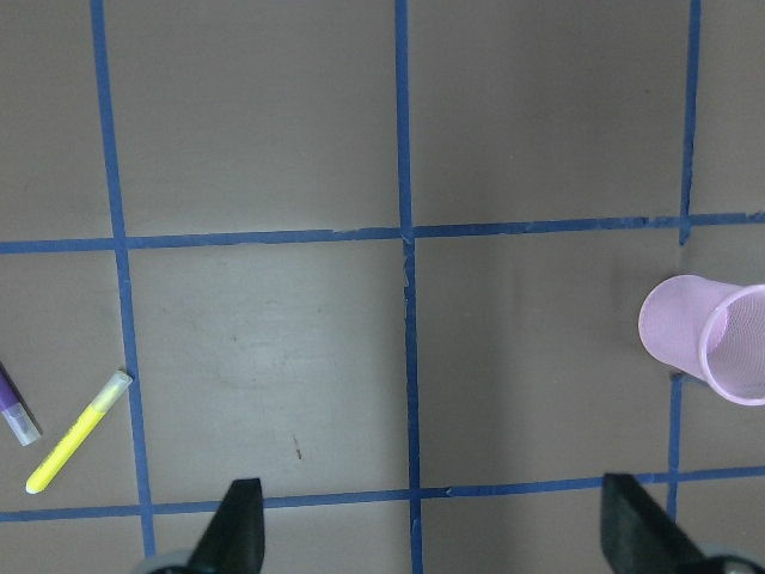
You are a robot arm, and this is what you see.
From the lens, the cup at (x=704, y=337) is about 38.9 centimetres away.
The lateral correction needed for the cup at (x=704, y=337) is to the right.
